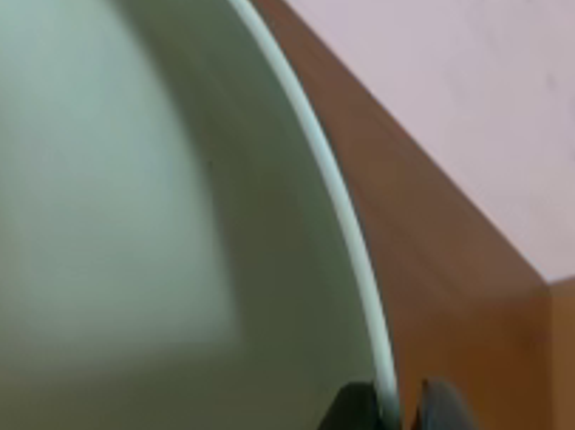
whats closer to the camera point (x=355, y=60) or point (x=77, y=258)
point (x=77, y=258)
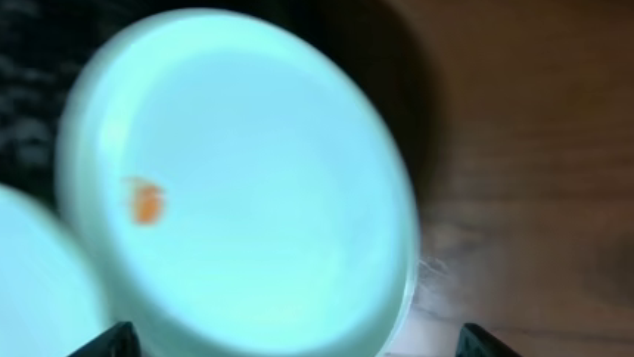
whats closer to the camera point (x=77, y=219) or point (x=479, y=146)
point (x=479, y=146)
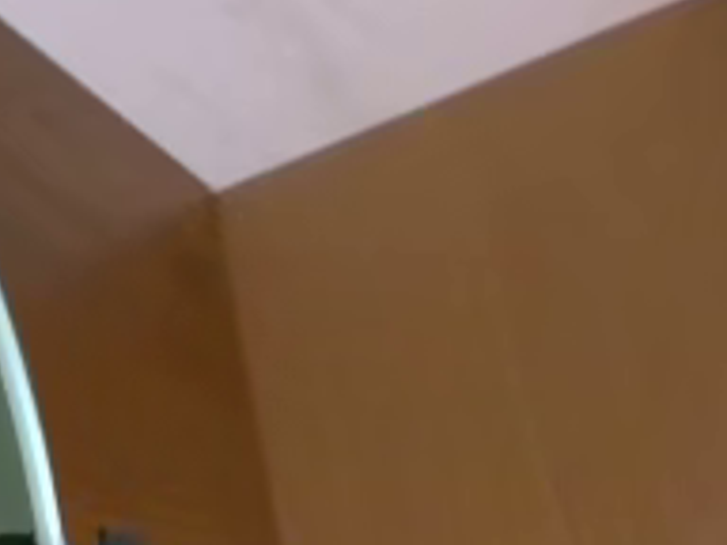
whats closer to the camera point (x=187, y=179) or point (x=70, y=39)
point (x=70, y=39)
